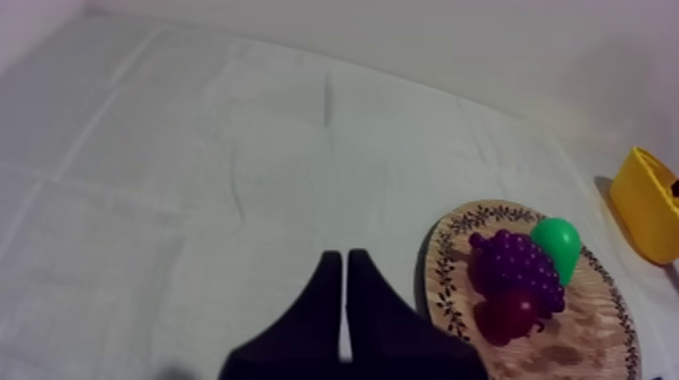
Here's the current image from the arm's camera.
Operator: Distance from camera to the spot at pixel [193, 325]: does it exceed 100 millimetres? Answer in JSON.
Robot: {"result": true}
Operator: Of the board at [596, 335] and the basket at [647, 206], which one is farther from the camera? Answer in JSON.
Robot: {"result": "basket"}
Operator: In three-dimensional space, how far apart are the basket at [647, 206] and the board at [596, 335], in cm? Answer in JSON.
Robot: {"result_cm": 28.8}
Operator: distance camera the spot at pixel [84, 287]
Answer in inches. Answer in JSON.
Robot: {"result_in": 10.5}
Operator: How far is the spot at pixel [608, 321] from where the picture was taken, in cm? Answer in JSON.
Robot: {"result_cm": 35.7}
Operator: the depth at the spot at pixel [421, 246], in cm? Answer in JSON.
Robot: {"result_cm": 38.7}
